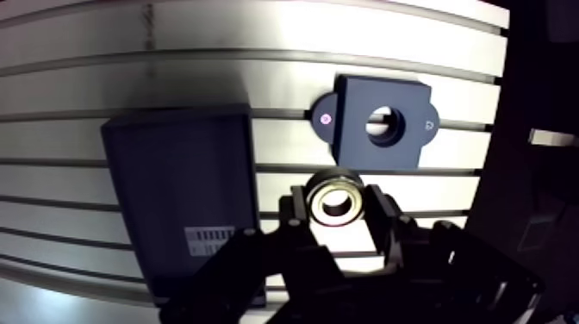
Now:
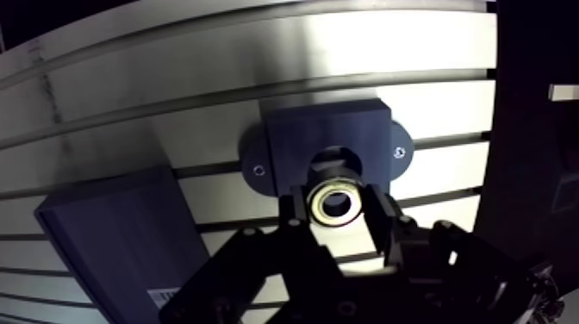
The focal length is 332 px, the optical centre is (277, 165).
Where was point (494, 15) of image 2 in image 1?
[505, 38]
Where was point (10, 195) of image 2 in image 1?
[61, 116]
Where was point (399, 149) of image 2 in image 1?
[429, 123]
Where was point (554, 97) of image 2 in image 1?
[533, 141]
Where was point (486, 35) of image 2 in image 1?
[497, 52]
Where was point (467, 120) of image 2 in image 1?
[477, 112]
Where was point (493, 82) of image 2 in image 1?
[498, 87]
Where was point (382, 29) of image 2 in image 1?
[429, 32]
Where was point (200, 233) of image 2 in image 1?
[256, 172]
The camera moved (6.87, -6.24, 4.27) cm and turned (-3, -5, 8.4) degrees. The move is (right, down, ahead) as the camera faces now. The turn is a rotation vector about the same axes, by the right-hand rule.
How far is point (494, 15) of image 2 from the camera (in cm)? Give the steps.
Match in image 1: (505, 38)
Lens distortion: too large to triangulate
Estimated depth ≈ 18.0 cm
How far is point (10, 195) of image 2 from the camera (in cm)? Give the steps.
Match in image 1: (61, 116)
Lens distortion: too large to triangulate
Estimated depth ≈ 24.7 cm
